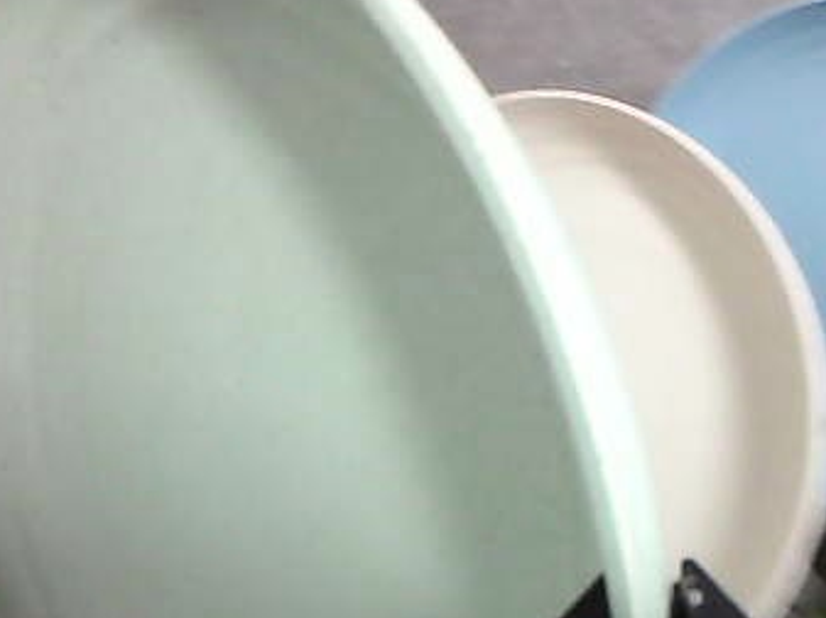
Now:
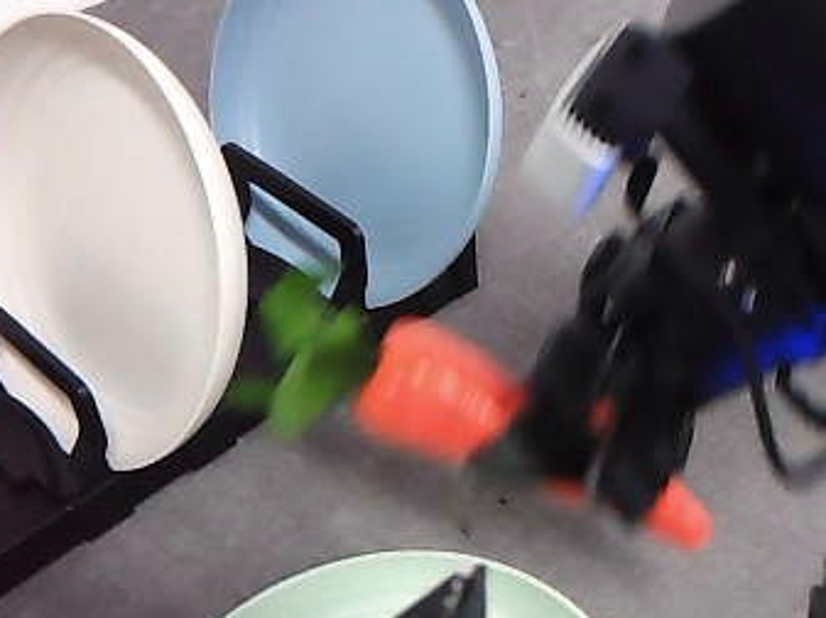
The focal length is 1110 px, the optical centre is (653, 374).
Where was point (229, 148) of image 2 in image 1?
hidden
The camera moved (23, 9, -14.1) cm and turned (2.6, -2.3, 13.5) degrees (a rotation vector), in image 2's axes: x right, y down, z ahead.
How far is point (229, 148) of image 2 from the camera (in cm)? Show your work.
Match in image 1: hidden, so can't triangulate
Estimated depth ≈ 58.5 cm
